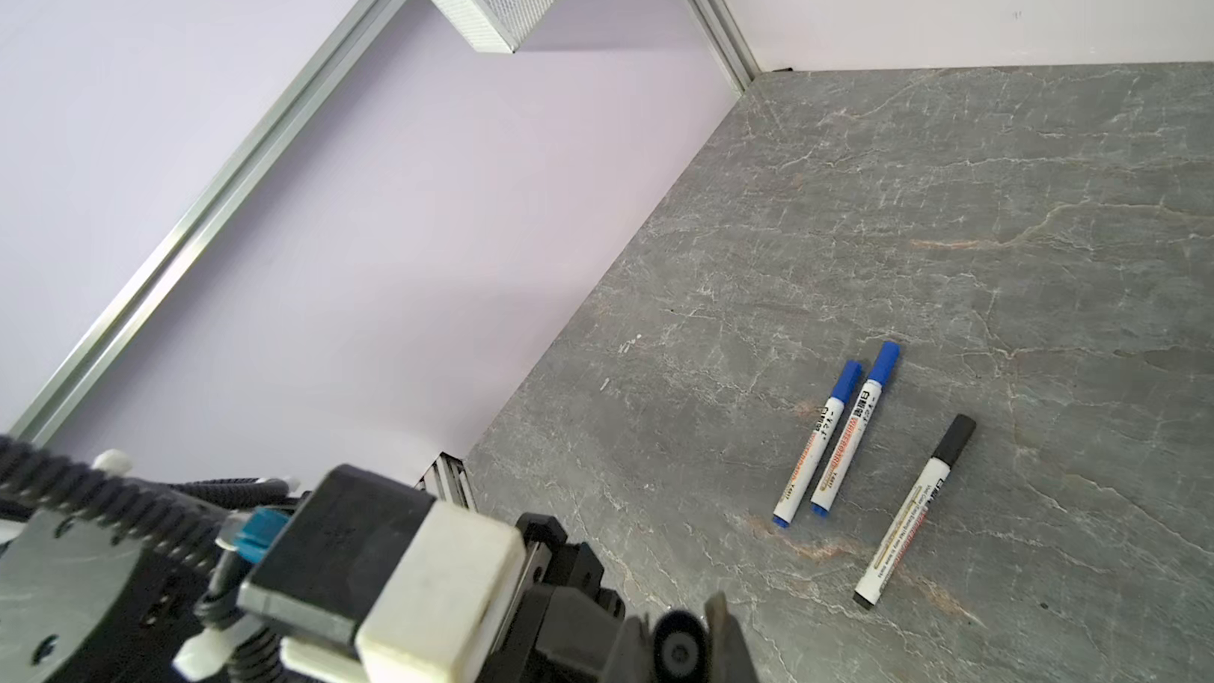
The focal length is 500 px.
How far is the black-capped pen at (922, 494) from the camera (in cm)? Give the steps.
Actual size ≈ 13.7 cm
Opposite edges: (860, 604), (968, 416)
Size in the image = √((968 - 860)² + (604 - 416)²) = 217 px
Depth = focal length × actual size / size in the image = 500 × 13.7 / 217 = 31.6 cm
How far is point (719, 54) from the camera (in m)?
0.75
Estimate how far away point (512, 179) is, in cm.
66.9
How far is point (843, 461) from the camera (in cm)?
37.6
